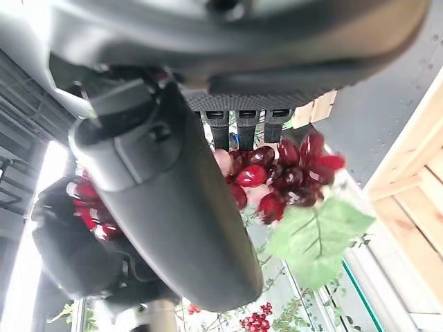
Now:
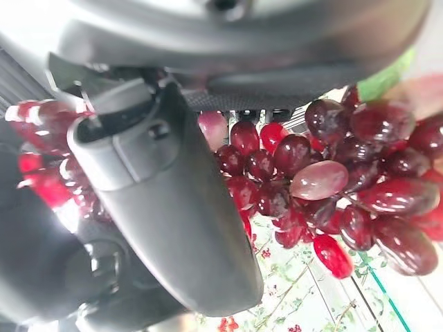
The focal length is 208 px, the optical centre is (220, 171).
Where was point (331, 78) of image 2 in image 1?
on the gripper
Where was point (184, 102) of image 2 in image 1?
on the gripper
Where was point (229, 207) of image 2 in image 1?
on the gripper
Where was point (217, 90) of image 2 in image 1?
on the gripper
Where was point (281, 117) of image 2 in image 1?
on the gripper
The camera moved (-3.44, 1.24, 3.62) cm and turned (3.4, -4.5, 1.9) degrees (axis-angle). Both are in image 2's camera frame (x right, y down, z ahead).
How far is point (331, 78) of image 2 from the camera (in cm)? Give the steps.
In image 1: it moves with the camera, so can't triangulate
Depth by eye ≈ 5.9 cm
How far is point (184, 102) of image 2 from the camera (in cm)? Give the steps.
In image 1: it moves with the camera, so can't triangulate
Depth by eye ≈ 6.2 cm
